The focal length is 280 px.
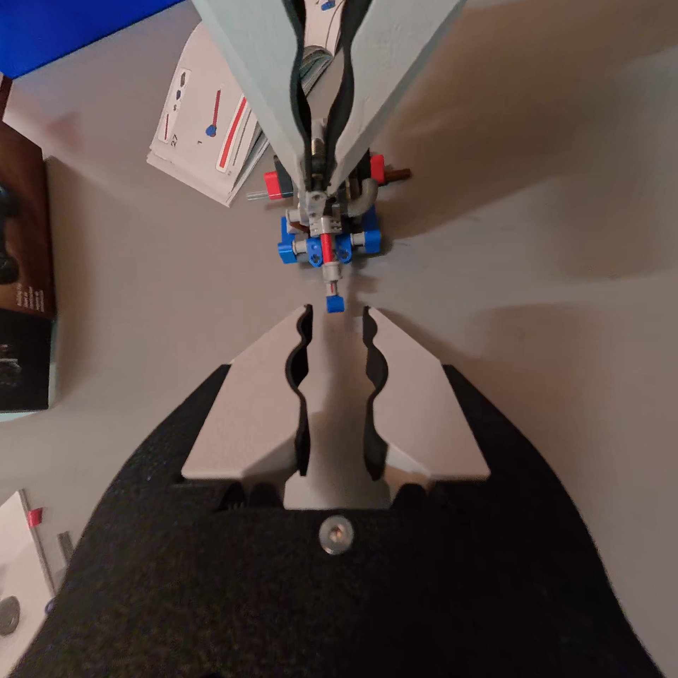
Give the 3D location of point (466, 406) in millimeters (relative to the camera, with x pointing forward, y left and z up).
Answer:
(81, -36, -19)

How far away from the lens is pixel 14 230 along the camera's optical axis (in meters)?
0.219

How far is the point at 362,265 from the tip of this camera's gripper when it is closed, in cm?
3.8

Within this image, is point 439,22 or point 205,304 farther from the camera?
point 205,304

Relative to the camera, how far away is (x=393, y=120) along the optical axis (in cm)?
18.7

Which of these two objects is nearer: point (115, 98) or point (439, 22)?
point (439, 22)

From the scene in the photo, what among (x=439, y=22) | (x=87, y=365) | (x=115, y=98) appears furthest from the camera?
(x=115, y=98)

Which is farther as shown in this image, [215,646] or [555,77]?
[555,77]

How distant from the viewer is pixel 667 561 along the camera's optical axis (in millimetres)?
111

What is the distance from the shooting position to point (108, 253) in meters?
0.227

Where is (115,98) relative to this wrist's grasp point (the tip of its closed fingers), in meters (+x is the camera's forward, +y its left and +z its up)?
(0.117, 0.212, 0.213)

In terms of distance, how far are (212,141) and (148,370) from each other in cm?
17.1

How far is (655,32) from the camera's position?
156 mm

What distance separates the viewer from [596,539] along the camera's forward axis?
118mm

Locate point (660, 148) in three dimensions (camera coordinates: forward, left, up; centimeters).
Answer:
(14.4, -16.2, 9.6)

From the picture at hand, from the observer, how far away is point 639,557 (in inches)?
4.46

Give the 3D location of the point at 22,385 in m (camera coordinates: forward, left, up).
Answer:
(0.192, 0.214, -0.032)

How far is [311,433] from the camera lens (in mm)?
157

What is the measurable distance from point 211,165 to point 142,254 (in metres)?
0.085

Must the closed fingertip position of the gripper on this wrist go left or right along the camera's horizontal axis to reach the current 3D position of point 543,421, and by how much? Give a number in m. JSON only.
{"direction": "right", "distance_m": 0.094}

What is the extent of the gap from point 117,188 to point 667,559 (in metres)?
0.404

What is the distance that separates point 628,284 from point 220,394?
7.25 inches

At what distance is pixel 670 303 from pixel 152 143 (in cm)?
35.7

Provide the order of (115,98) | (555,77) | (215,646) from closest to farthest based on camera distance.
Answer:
(215,646), (555,77), (115,98)

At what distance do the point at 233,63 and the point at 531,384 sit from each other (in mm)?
163

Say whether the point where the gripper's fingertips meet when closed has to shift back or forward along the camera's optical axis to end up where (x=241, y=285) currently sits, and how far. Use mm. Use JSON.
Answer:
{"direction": "forward", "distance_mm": 37}

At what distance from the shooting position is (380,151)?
0.184 m
